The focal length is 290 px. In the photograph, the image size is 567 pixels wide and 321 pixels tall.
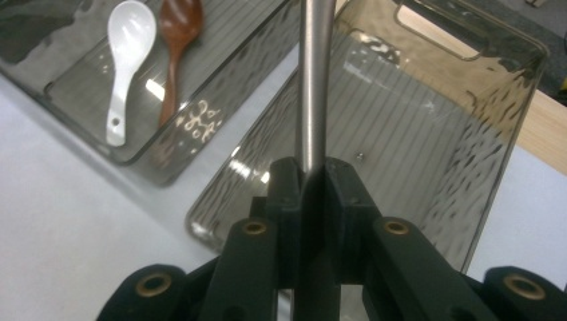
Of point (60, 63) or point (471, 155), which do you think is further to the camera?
point (60, 63)

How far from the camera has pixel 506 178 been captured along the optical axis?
10.69 inches

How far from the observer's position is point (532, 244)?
0.257 meters

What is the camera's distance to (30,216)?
0.233m

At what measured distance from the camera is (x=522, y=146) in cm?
30.2

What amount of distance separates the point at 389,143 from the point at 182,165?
0.187 meters

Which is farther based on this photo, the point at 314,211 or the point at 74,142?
the point at 74,142

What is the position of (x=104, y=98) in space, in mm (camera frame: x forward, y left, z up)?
(263, 162, 57)

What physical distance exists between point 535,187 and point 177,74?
35.1 cm

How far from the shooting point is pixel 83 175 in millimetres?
244

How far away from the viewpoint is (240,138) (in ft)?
0.863

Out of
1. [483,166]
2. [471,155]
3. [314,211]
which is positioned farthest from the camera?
[471,155]

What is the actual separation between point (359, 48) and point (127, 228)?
0.895 ft

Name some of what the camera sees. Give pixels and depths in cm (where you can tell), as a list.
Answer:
- metal utensil (312,80)
- brown spoon (177,46): 26.8 cm
- white spoon (126,60): 25.9 cm

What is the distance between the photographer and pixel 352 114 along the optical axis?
277 mm

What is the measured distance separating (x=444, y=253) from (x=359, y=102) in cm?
15.1

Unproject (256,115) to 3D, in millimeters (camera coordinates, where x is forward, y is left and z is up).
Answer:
(271, 25, 42)

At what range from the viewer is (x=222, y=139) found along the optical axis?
10.30 inches
